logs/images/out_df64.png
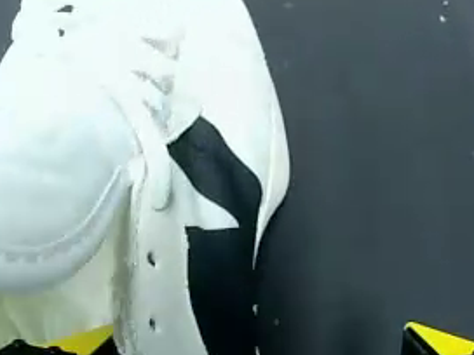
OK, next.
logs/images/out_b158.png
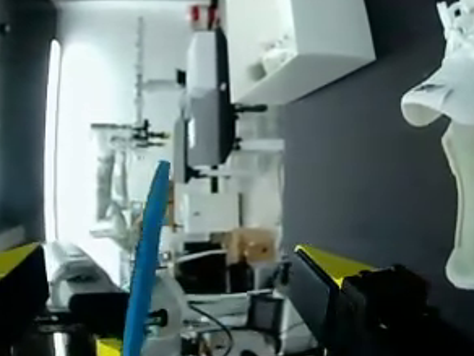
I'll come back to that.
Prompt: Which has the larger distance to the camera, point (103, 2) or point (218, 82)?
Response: point (103, 2)

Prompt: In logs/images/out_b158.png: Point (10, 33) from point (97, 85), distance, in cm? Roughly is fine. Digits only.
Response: 165

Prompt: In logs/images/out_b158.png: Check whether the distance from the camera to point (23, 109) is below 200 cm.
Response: no

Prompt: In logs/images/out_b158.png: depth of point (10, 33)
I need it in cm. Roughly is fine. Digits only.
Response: 391

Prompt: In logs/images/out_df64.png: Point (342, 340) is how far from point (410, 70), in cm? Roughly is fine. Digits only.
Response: 15

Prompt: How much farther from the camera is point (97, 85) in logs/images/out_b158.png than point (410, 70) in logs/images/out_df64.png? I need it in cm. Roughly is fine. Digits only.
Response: 418

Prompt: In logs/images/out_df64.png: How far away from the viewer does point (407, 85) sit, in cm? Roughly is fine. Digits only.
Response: 19

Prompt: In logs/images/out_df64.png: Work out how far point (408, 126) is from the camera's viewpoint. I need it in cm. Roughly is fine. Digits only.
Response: 18

